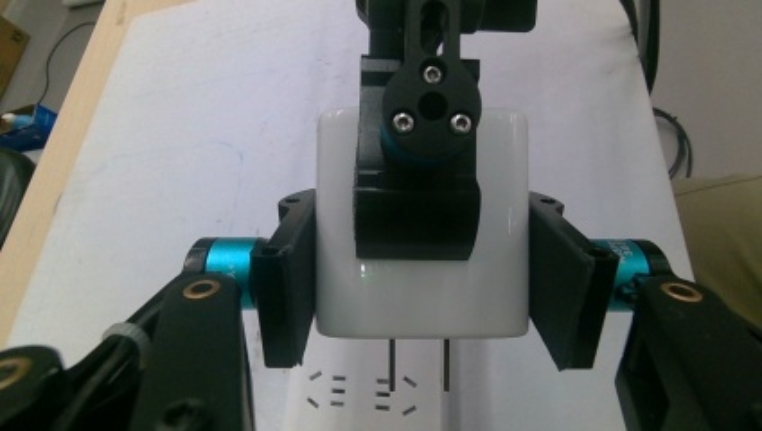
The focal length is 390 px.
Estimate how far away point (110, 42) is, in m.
0.449
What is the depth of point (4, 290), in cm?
35.1
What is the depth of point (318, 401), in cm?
21.2
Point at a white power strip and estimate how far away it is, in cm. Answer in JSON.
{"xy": [351, 399], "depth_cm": 20.7}
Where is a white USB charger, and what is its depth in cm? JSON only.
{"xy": [360, 304], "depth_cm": 9.0}
